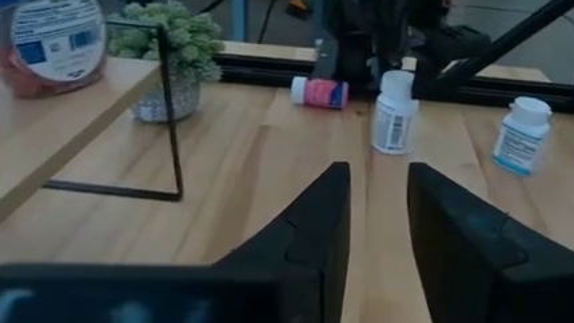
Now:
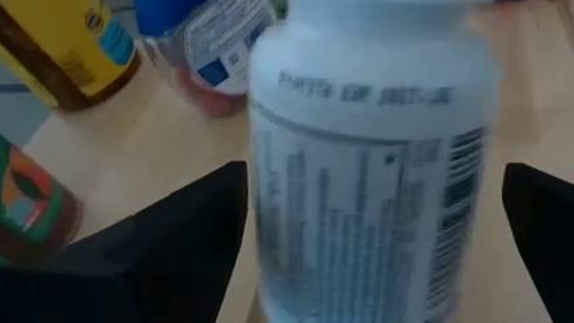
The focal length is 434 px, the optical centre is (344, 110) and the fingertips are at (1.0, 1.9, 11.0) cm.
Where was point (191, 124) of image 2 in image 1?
out of view
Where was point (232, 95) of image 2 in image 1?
[47, 80]
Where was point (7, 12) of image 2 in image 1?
out of view
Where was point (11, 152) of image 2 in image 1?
out of view
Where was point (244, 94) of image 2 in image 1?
[62, 83]
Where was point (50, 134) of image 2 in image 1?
out of view
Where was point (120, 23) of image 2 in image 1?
out of view
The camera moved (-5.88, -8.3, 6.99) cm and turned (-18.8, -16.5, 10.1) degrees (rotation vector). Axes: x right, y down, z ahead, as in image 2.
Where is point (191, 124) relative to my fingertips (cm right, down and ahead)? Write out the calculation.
Match in image 1: out of view, so can't triangulate
Depth ≈ 25.5 cm
Right of the camera = (x − centre x) × depth / focal length = (191 − 344) × 25.5 / 434 = -9.0 cm
Down from the camera = (y − centre y) × depth / focal length = (124 − 110) × 25.5 / 434 = 0.8 cm
From the fingertips = (right, down, depth) − fingertips = (-9.0, 0.8, 25.5) − (1.0, 1.9, 11.0) = (-10.0, -1.1, 14.5) cm
Between the fingers? no
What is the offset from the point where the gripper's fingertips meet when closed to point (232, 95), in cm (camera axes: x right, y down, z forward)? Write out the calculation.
Match in image 1: (47, 80)
Lens distortion: small
Without the rotation = (47, 80) rotated by (18.8, 16.5, -10.1) degrees = (181, -17)
Parallax in y = -17 − 95 = -112 px
Pixels from centre = -17 − 110 = -127 px
Depth = (focal length × move down − pixels from centre × move ahead) / parallax = (434 × (-8.3) − (-127) × 6.99) / (-112) = (-3602.2 − (-887.73)) / (-112) = -2714.47 / (-112) = 24.2 cm
Right of the camera = (x − centre x) × depth / focal length = (232 − 344) × 24.2 / 434 = -6.2 cm
Down from the camera = (y − centre y) × depth / focal length = (95 − 110) × 24.2 / 434 = -0.8 cm
From the fingertips = (right, down, depth) − fingertips = (-6.2, -0.8, 24.2) − (1.0, 1.9, 11.0) = (-7.2, -2.7, 13.2) cm
Between the fingers? no
